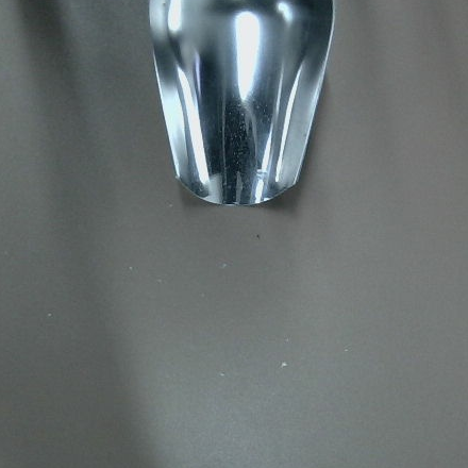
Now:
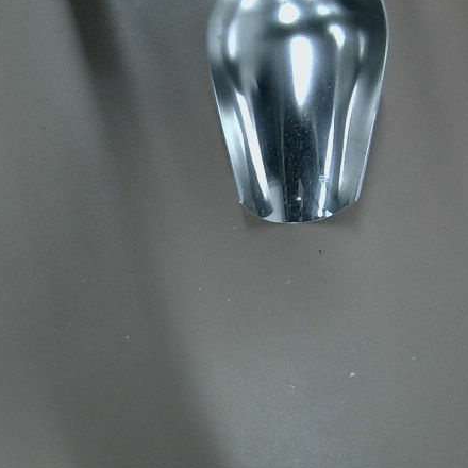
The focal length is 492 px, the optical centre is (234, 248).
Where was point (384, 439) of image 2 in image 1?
[313, 432]
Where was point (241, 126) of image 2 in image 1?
[182, 101]
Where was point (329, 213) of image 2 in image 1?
[267, 196]
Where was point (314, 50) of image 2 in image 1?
[262, 28]
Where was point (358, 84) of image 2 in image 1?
[303, 66]
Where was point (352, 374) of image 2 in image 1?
[284, 364]
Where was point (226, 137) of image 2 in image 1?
[164, 112]
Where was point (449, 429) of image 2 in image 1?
[378, 423]
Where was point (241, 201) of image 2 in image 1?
[178, 177]
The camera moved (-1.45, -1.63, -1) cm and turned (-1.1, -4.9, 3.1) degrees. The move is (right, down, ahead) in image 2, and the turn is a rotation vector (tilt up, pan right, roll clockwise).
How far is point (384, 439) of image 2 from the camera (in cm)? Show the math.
Match in image 1: (313, 432)
Lens distortion: small
Corrected for the turn = (313, 432) rotated by (1.1, 4.9, -3.1) degrees = (366, 419)
Parallax in y = 419 − 439 = -20 px
Pixels from centre = 419 − 248 = 171 px
Depth = (focal length × move down − pixels from centre × move ahead) ÷ parallax = (492 × (-1.63) − 171 × (-1)) ÷ (-20) = (-801.96 − (-171)) ÷ (-20) = -630.96 ÷ (-20) = 31.5 cm
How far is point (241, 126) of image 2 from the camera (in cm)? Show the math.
Match in image 1: (182, 101)
Lens distortion: small
Corrected for the turn = (182, 101) rotated by (1.1, 4.9, -3.1) degrees = (216, 93)
Parallax in y = 93 − 126 = -33 px
Pixels from centre = 93 − 248 = -155 px
Depth = (focal length × move down − pixels from centre × move ahead) ÷ parallax = (492 × (-1.63) − (-155) × (-1)) ÷ (-33) = (-801.96 − 155) ÷ (-33) = -956.96 ÷ (-33) = 29.0 cm
